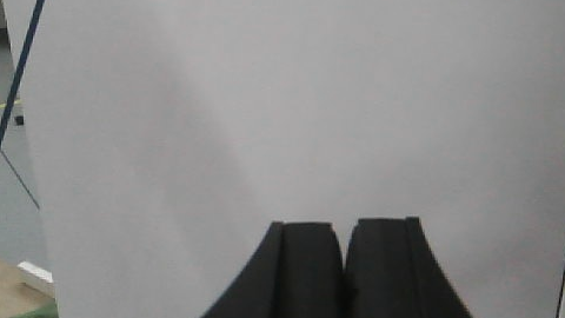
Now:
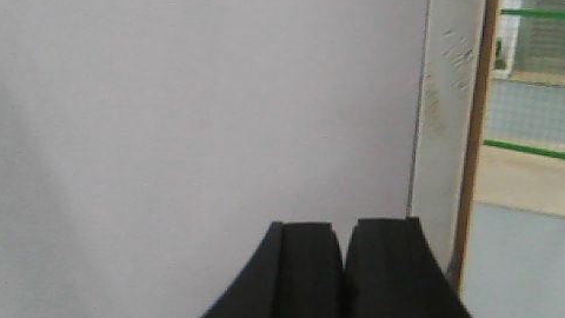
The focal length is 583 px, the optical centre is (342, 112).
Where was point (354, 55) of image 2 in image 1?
[532, 24]
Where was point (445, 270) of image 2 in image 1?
out of view
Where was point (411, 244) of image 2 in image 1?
on the gripper
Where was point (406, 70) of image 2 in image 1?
out of view
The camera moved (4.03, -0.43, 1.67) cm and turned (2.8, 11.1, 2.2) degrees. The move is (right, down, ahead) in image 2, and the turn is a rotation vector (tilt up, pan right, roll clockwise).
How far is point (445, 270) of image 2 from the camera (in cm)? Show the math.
Same point in image 1: out of view, so can't triangulate
Depth by eye ≈ 45.6 cm
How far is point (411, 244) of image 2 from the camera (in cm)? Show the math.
Same point in image 1: it moves with the camera, so can't triangulate
Depth by eye ≈ 11.0 cm
